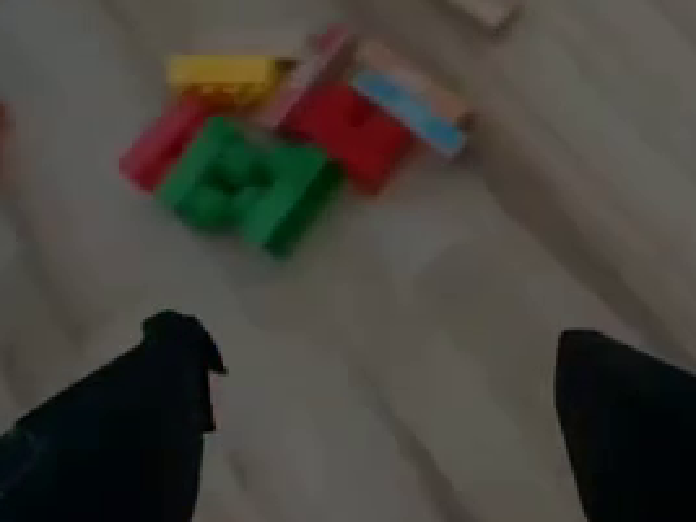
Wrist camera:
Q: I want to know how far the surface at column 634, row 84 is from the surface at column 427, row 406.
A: 21.3 centimeters.
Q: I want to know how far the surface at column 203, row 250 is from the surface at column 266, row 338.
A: 6.8 centimeters.
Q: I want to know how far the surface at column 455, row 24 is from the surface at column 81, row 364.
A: 30.4 centimeters.
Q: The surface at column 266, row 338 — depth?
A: 48.4 centimeters.
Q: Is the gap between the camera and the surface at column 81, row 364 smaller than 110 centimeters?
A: Yes.
